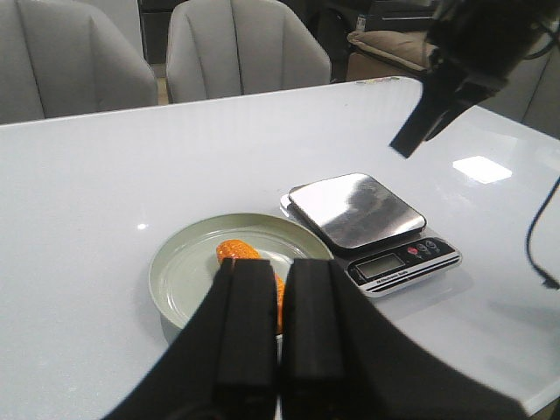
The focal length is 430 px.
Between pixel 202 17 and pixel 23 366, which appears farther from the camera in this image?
pixel 202 17

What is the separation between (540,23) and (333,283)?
29.3 centimetres

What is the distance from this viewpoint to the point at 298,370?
7.7 cm

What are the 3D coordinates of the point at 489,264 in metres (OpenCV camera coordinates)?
(0.254, 0.090, 0.527)

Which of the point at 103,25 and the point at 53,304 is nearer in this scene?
the point at 53,304

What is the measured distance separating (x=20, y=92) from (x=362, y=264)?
941mm

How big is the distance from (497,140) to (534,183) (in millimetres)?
166

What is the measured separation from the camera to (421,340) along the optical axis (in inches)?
16.70

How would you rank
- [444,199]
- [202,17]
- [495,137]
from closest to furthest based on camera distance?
[444,199] → [495,137] → [202,17]

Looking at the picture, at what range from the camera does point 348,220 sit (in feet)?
1.72

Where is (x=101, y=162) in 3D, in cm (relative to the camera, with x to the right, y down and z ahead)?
(-28.7, -4.5, 69.2)

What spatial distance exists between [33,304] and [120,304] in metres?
0.09

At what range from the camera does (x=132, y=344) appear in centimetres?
40.2

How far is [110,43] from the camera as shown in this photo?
3.427ft

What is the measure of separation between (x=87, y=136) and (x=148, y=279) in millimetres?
438

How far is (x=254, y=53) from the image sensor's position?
1261 millimetres

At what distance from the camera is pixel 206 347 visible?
77 mm

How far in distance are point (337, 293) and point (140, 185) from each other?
584 millimetres

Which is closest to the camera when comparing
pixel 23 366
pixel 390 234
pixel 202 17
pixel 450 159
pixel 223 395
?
pixel 223 395

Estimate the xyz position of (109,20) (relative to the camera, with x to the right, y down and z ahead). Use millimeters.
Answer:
(-425, -423, 1077)

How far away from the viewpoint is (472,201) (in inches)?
25.51

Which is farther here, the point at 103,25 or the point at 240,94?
the point at 240,94

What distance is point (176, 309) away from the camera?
1.392 feet
